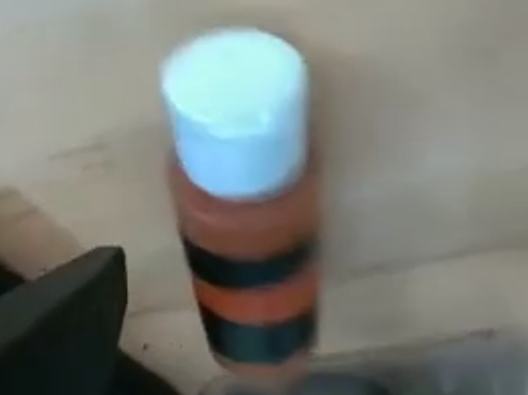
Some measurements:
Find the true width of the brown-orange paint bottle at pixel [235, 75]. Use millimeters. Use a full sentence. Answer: Side to side, the width of the brown-orange paint bottle at pixel [235, 75] is about 32 mm.
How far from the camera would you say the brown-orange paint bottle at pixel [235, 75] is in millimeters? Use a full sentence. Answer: In camera coordinates, the brown-orange paint bottle at pixel [235, 75] has a depth of 127 mm.
